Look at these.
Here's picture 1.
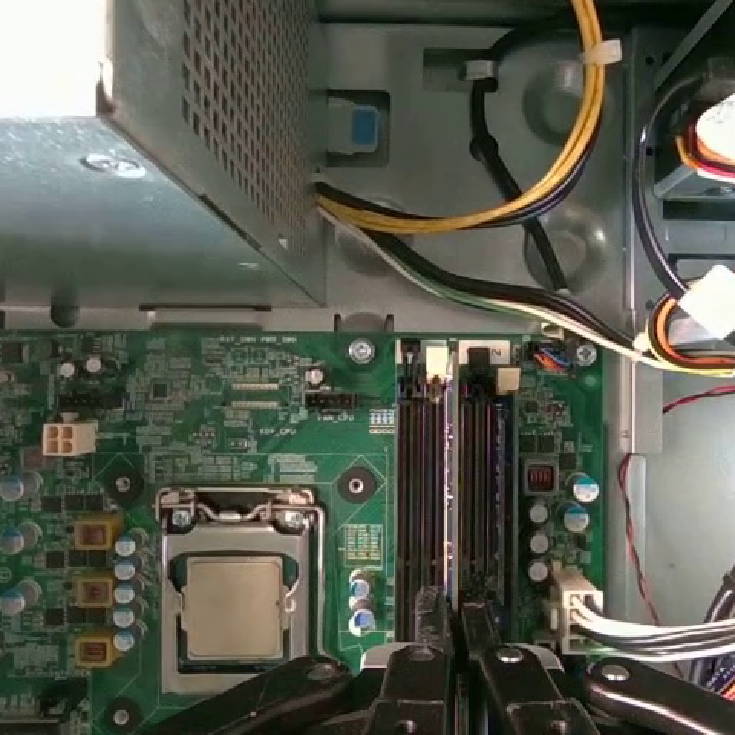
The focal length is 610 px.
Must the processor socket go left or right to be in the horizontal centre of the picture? right
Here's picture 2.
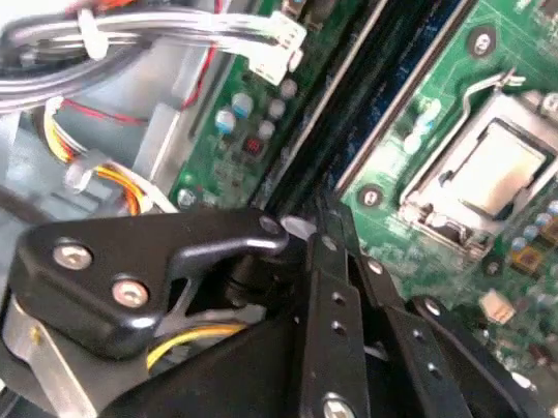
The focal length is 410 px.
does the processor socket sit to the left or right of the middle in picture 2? right
